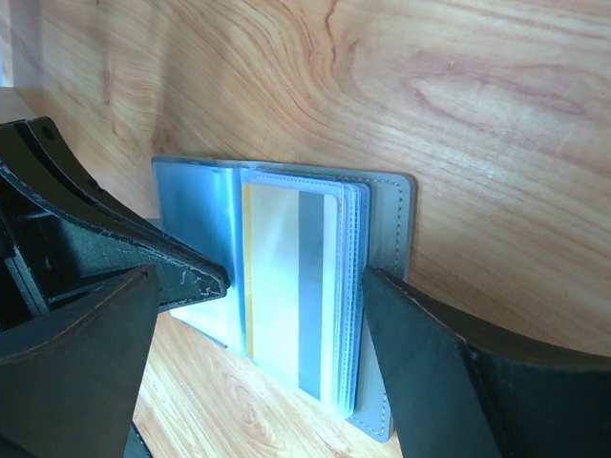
**Is point 109,297 at a shallower depth than point 164,53? True or false?**
True.

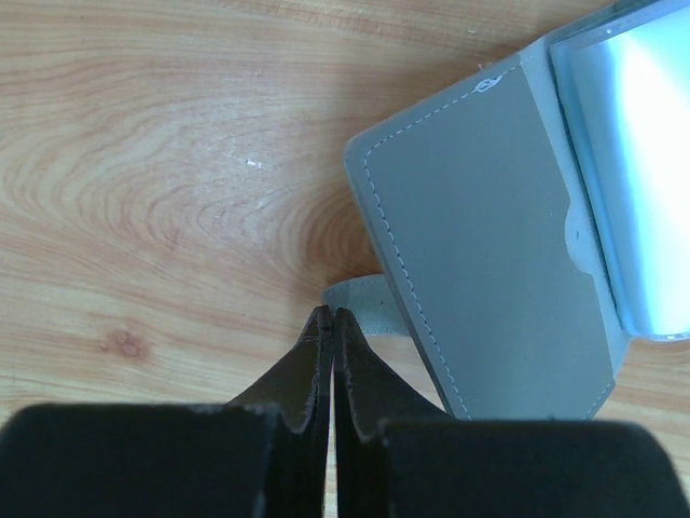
**Is point 512,204 at a shallower depth than point 201,132? True or false?**
True.

